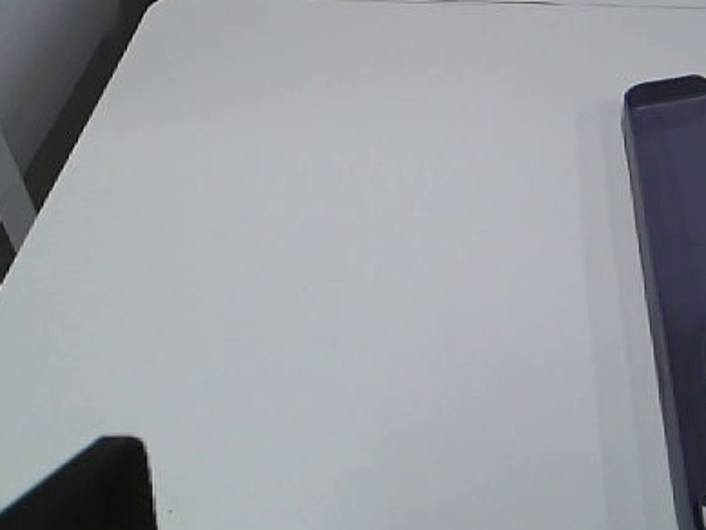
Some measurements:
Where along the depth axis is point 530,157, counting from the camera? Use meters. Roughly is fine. 0.55 meters
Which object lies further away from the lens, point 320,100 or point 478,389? point 320,100
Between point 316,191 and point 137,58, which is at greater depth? point 137,58
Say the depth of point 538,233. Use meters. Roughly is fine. 0.51 meters
